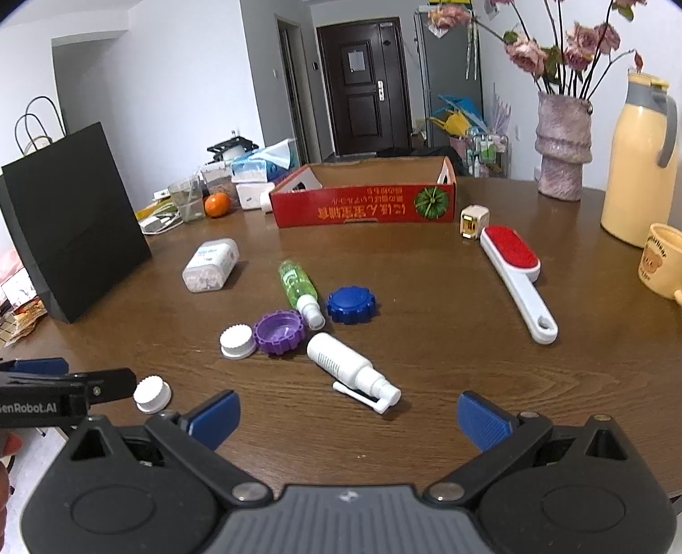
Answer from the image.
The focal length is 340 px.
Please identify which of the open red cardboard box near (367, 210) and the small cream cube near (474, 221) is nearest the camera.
The small cream cube.

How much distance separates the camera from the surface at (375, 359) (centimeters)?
Approx. 31.0 cm.

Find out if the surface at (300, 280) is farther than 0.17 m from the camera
Yes.

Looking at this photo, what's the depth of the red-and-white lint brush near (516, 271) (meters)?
Approx. 0.363 m.

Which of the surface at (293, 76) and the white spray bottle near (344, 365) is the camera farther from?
The surface at (293, 76).

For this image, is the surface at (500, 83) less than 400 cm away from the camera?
Yes.

